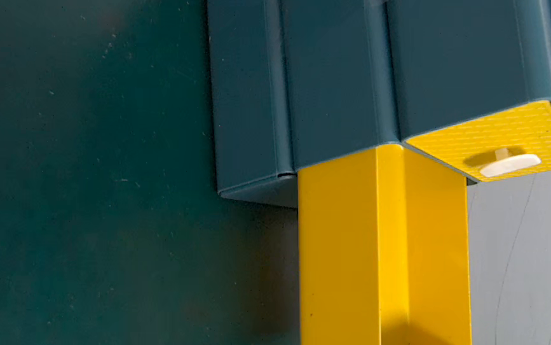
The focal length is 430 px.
Which is farther from the spot the photo was taken from, the point at (247, 100) or the point at (112, 282)? -> the point at (247, 100)
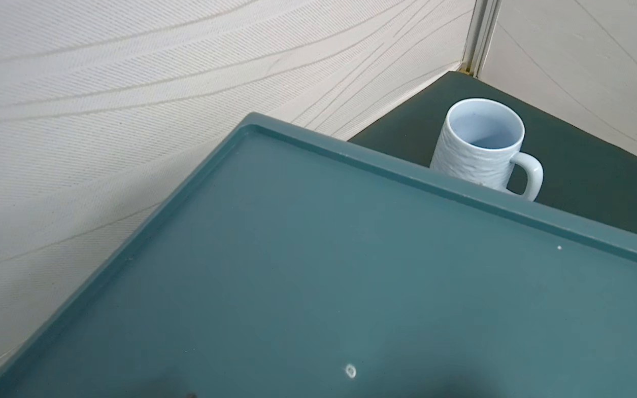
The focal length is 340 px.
Which is farther from the spot the photo was taken from, the point at (404, 86) or the point at (298, 31)? -> the point at (404, 86)
